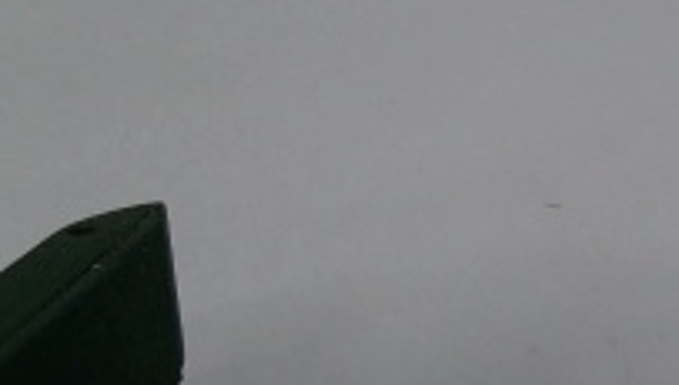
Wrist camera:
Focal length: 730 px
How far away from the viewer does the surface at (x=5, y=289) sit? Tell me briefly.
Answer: The depth is 7.7 centimetres.
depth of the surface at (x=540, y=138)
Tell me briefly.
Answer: 18.6 centimetres.
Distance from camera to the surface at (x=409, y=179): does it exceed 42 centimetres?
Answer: no
